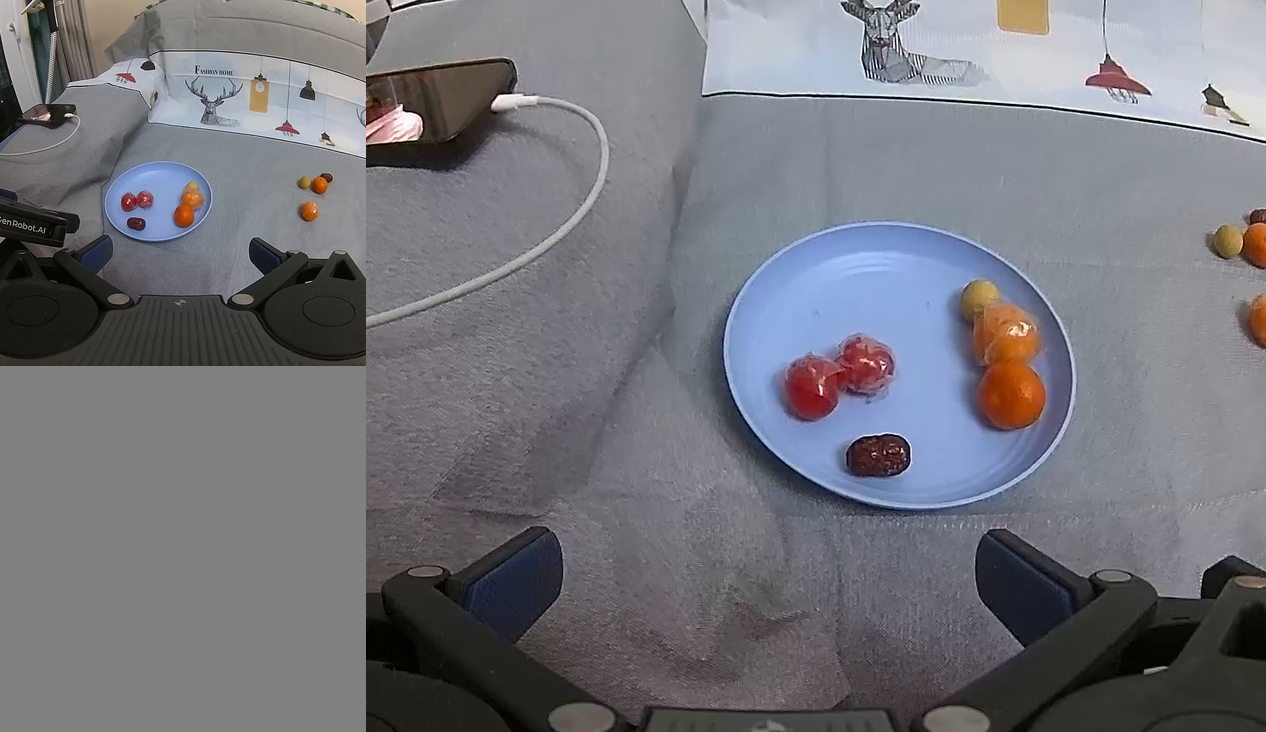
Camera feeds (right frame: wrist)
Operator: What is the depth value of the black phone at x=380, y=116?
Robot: Roughly 24.7 cm
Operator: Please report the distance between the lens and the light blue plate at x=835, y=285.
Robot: Roughly 40.0 cm
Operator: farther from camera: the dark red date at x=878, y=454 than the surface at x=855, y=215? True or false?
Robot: False
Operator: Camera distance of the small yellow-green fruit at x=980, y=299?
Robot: Roughly 37.9 cm
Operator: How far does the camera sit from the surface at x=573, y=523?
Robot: Roughly 22.9 cm
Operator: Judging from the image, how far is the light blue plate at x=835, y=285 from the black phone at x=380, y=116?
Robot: Roughly 28.6 cm
